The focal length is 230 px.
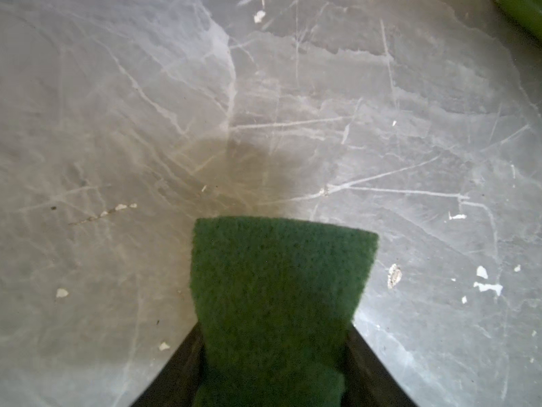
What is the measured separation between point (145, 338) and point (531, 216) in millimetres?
250

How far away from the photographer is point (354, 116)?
13.1 cm

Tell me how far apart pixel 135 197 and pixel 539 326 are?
268mm

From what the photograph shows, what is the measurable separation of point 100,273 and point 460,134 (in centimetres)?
21.7

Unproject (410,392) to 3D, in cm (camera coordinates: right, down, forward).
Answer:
(8.3, 10.5, 13.8)

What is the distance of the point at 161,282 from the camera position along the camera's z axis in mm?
110

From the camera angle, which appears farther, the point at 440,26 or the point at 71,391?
the point at 440,26

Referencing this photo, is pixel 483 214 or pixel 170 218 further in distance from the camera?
pixel 483 214

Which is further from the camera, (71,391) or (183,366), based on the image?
(71,391)

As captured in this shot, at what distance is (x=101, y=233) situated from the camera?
0.343 feet

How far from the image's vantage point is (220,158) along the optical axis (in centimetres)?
11.5

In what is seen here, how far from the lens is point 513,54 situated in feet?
0.512

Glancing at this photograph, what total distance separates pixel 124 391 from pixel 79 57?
145mm

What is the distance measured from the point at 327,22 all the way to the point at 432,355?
0.196 meters

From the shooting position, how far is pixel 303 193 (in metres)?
0.124

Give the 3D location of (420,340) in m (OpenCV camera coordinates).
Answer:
(0.091, 0.077, 0.140)

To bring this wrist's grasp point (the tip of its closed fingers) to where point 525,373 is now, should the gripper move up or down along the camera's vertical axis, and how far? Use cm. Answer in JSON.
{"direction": "down", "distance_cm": 6.0}

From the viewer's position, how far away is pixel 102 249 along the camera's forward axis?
105 mm

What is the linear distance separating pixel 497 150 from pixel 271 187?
0.158m

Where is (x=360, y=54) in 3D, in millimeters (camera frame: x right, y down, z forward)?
(53, -82, 131)

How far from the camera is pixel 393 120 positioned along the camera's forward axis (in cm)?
13.6

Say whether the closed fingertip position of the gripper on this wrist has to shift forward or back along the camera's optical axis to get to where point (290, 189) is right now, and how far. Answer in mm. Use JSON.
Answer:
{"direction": "forward", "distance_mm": 26}

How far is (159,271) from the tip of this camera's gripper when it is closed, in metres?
0.058

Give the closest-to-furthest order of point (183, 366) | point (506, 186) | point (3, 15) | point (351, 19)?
point (183, 366)
point (3, 15)
point (351, 19)
point (506, 186)

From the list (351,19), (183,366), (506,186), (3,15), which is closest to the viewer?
(183,366)

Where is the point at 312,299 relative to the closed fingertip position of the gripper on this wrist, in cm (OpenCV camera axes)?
(1.3, -2.0, -2.5)

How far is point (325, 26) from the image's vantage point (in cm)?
12.7
